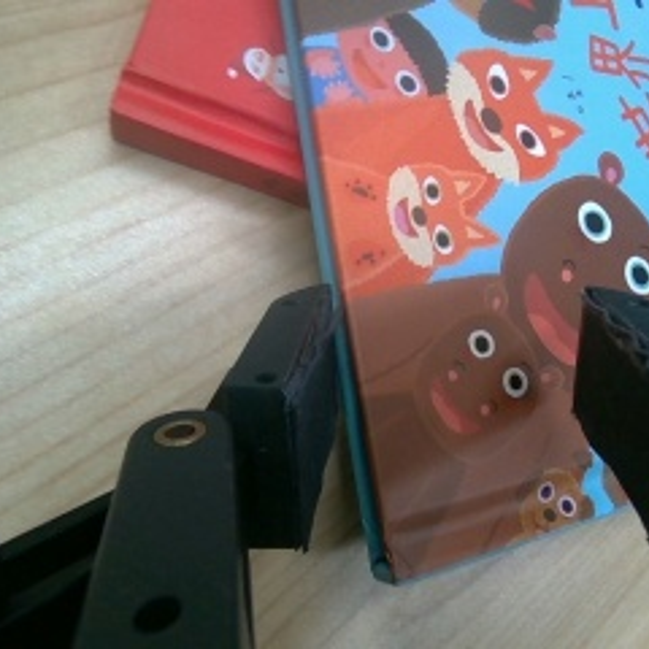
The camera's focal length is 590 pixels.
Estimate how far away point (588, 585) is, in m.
0.133
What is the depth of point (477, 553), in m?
0.095
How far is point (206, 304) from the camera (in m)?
0.110
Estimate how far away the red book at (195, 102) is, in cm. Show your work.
Physical size ≈ 3.1 cm
Edges: (112, 102), (290, 102)
Size in the image = 290 - 112 = 178 px
Distance from the camera = focal length · physical size / size in the image = 590 · 3.1 / 178 = 10.3 cm
